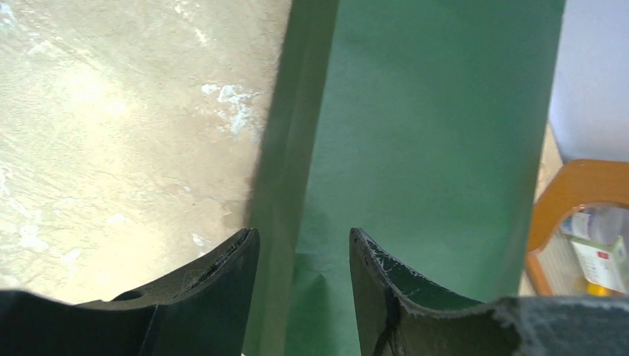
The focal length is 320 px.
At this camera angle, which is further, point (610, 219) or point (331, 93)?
point (610, 219)

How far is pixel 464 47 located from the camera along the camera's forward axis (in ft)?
0.796

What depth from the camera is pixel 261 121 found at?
26.7 centimetres

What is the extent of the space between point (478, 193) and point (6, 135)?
0.328m

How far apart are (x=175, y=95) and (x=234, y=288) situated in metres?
0.182

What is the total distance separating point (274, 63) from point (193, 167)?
0.107m

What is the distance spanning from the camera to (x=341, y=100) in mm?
201

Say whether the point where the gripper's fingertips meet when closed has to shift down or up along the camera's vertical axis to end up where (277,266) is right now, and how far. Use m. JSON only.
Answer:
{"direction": "down", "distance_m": 0.031}

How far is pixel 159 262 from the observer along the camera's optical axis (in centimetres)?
24.6

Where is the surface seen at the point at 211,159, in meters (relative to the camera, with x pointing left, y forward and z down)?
(0.085, 0.253, -0.018)

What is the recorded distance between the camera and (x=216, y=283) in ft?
0.279

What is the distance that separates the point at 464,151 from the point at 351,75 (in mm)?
112

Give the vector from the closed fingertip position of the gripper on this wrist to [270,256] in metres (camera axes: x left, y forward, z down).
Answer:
(0.026, 0.069, 0.027)

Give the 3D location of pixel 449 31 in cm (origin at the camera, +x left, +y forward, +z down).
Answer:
(-9.7, 23.5, -11.1)

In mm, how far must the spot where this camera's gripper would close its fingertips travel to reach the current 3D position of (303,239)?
47

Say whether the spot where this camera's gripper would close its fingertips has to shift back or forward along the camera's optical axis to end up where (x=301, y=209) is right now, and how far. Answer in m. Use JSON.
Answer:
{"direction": "forward", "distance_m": 0.047}

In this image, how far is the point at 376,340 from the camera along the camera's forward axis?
0.080m

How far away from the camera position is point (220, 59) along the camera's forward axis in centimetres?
24.5

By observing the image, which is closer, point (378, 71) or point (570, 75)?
point (378, 71)

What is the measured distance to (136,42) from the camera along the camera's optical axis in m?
0.218

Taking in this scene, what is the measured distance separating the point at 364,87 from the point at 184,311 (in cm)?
17.6

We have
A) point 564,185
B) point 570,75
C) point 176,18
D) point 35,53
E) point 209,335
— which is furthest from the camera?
point 564,185

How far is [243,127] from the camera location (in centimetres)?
26.1

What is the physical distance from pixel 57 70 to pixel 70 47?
1.6cm

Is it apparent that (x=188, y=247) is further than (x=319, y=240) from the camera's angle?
Yes

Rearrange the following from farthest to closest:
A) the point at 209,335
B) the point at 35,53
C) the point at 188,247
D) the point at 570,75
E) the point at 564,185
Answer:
the point at 564,185 → the point at 570,75 → the point at 188,247 → the point at 35,53 → the point at 209,335

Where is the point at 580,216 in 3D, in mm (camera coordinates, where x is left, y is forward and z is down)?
(-380, 459, 52)
